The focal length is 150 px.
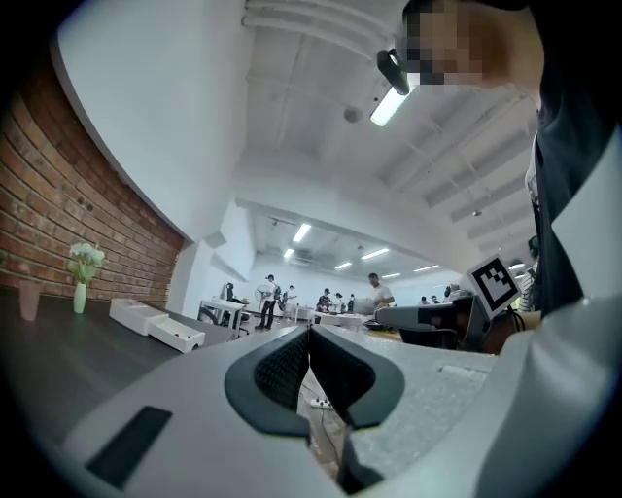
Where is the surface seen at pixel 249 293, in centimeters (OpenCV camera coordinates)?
(-231.5, 157.0, 515.4)

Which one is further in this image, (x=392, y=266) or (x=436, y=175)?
(x=392, y=266)

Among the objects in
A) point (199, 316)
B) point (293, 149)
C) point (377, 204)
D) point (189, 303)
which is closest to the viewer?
point (189, 303)

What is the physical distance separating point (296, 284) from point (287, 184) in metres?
4.15

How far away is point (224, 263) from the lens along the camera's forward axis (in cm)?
249.9

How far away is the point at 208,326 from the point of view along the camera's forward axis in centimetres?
86.4

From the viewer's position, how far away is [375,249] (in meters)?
4.71

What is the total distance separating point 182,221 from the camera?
3.306 feet

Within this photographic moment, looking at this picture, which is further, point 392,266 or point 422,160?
point 392,266

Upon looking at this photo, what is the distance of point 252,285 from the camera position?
17.178 ft

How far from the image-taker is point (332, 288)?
217.34 inches

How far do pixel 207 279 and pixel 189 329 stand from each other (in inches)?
75.96

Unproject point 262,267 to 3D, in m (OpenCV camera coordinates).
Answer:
(-1.841, 0.629, 5.436)

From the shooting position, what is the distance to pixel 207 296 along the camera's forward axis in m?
2.20

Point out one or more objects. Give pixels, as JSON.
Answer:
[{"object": "box", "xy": [155, 324]}]

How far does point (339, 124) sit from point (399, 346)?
99.54 inches

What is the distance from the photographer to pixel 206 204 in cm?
136.6

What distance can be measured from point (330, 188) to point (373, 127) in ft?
3.76
